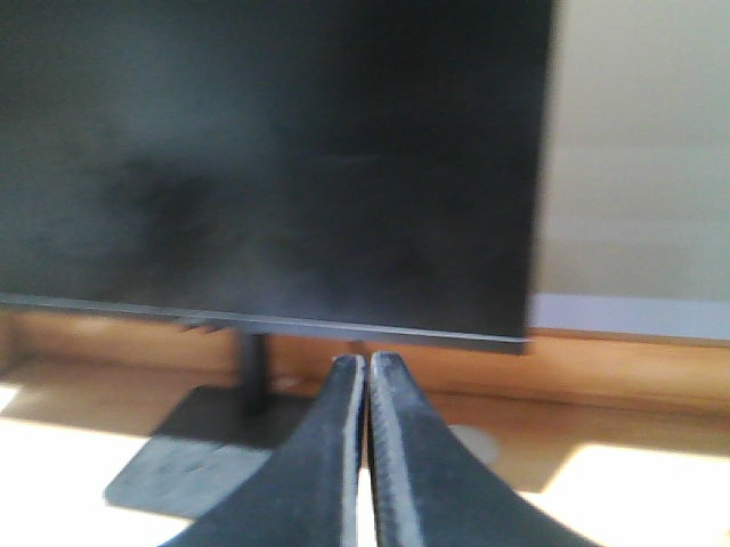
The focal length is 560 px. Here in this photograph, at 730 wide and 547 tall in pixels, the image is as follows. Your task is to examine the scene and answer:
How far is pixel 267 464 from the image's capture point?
7.2cm

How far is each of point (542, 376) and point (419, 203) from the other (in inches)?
12.30

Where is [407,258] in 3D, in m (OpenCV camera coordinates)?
(0.032, 0.004, 0.441)

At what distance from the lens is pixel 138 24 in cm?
42.8

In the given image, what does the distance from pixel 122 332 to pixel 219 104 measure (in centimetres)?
40.1

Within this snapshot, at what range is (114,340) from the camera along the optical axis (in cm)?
71.9

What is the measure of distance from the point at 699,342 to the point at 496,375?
0.21 metres

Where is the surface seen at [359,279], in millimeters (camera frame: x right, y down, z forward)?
(-5, 21, 458)

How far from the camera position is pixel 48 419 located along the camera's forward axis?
0.62m

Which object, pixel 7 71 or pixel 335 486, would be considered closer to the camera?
pixel 335 486

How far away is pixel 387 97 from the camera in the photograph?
1.335 feet

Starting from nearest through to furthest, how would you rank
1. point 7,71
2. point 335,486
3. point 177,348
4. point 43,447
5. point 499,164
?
1. point 335,486
2. point 499,164
3. point 7,71
4. point 43,447
5. point 177,348

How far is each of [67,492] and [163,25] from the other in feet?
1.36

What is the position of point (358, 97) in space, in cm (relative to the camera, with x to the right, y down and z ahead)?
(-0.6, -11.4, 41.2)

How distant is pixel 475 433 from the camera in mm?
584

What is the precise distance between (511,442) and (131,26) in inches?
19.91

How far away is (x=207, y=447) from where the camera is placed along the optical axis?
1.836ft

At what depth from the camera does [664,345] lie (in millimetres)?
597

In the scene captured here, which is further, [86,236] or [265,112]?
[86,236]

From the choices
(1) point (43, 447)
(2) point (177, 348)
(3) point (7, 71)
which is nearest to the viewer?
(3) point (7, 71)

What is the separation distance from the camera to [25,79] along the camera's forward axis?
0.47 metres

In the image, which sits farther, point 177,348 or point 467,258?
point 177,348

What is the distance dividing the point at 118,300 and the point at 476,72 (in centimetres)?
37.1
